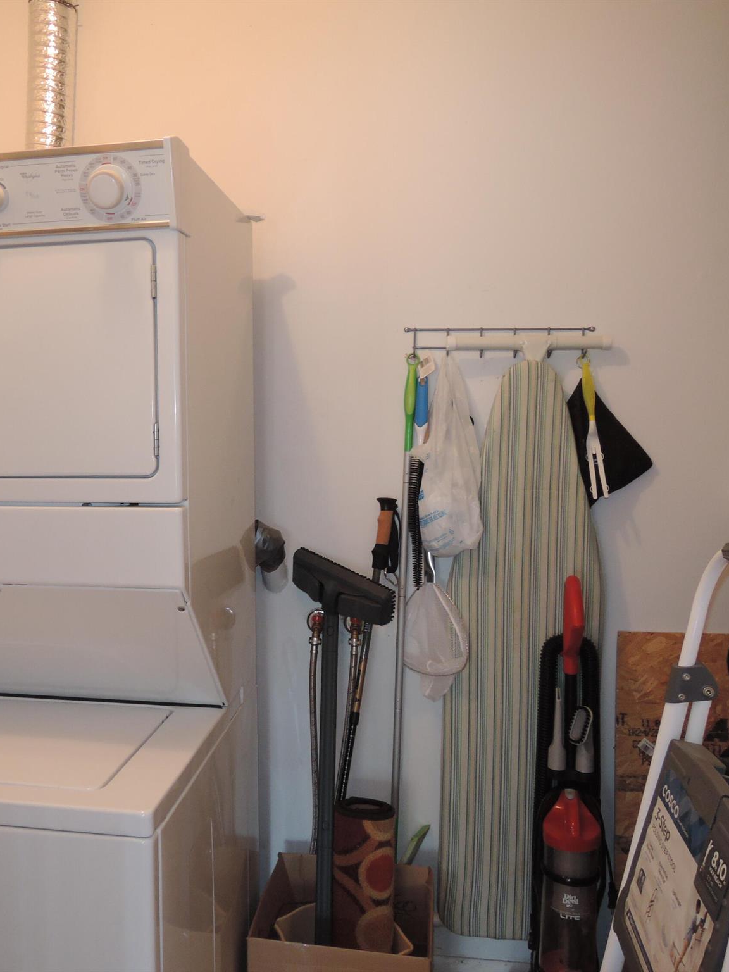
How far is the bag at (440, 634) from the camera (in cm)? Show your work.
Opposite edges: (435, 583), (435, 699)
Real size ≈ 27.6 cm
Apparent size = 699 - 583 = 116 px
Focal length ≈ 900 px
Depth = focal length * real size / apparent size = 900 * 27.6 / 116 = 214.1 cm
